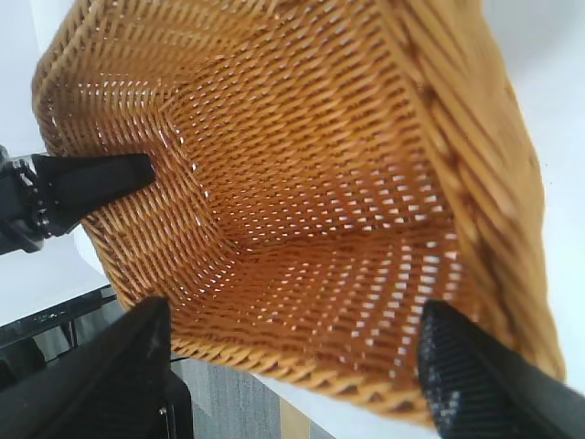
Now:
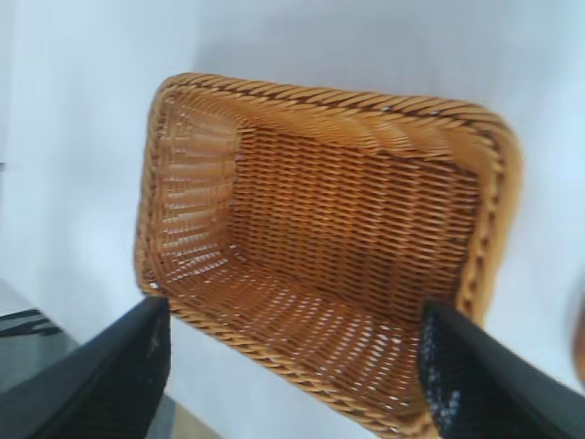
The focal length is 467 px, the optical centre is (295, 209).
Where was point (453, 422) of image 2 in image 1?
on the gripper
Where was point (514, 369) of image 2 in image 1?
on the gripper
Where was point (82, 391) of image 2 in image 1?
on the gripper
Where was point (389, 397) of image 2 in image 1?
hidden
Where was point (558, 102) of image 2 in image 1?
out of view
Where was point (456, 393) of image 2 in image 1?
on the gripper
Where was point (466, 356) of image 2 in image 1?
on the gripper
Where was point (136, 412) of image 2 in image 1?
on the gripper
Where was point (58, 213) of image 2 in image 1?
hidden
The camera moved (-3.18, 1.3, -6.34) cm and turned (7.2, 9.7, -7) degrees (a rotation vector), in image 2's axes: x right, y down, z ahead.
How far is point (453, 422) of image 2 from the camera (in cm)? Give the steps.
Match in image 1: it moves with the camera, so can't triangulate
Depth ≈ 10.0 cm
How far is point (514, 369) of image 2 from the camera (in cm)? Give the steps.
Match in image 1: it moves with the camera, so can't triangulate
Depth ≈ 8.6 cm
